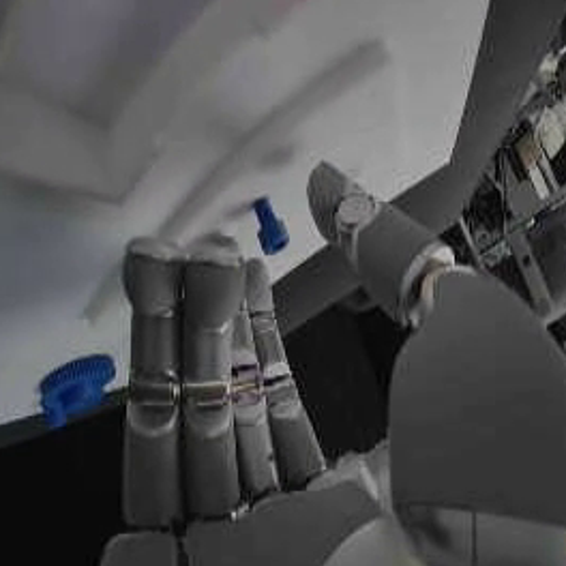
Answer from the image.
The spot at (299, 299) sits 43cm from the camera.
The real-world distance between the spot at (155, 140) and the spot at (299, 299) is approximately 36cm.
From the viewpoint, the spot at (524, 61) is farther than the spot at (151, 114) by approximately 4cm.
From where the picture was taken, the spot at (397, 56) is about 9cm away.
